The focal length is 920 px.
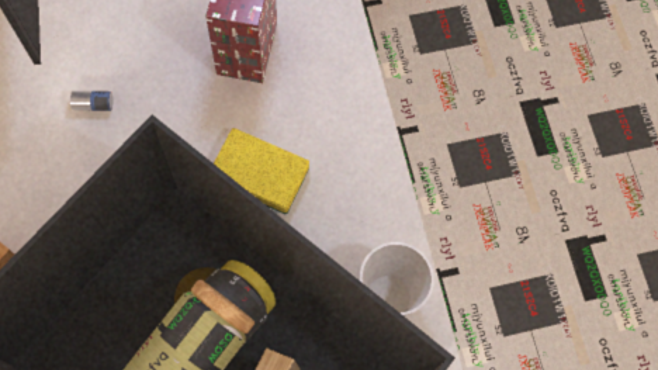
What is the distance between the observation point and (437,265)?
6.984 feet

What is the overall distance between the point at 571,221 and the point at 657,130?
33.4 cm

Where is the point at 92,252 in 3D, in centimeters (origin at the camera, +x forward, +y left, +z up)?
(107.0, 27.5, -7.8)

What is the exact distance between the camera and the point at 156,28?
124.5cm

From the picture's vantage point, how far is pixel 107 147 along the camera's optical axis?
3.896 ft

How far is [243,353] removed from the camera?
1.11 metres

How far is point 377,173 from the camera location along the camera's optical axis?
3.899 feet

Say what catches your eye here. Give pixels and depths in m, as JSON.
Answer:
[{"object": "sponge", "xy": [263, 169], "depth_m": 1.157}, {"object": "box", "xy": [242, 16], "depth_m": 1.076}, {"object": "battery", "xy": [90, 100], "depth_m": 1.181}, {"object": "cup", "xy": [398, 276], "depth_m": 1.135}]

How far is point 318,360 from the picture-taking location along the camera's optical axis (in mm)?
1106

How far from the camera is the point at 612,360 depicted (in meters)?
2.07

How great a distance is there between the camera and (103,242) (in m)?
1.08

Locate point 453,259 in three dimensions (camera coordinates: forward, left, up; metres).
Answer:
(2.134, -0.288, -0.173)
